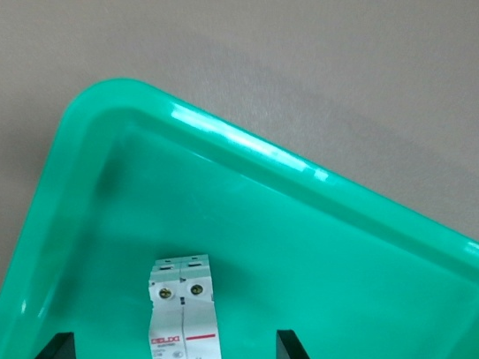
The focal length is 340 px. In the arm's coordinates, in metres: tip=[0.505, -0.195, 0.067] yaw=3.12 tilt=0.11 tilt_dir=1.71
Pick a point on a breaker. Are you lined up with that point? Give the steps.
Breaker: pixel (186, 332)
Spot straight below the gripper: (176, 326)
Gap right in the image ≈ 0.005 m
Gap up in the image ≈ -0.002 m
Image right, in the arm's axes = (cos(yaw), sin(yaw)) = (cos(3.12), sin(3.12)) = (-1.000, 0.022)
Image up, in the arm's axes = (-sin(yaw), cos(yaw)) = (-0.022, -1.000)
Move = gap right * image right + gap up * image up = 0.005 * (-1.000, 0.022) + (-0.002) * (-0.022, -1.000) = (-0.005, 0.002) m
New position = tip + move = (0.505, -0.195) + (-0.005, 0.002) = (0.500, -0.193) m
Distance to move = sqrt((-0.005)^2 + 0.002^2) = 0.005 m
Lined up (within 0.02 m)? 0.005 < 0.02, so yes
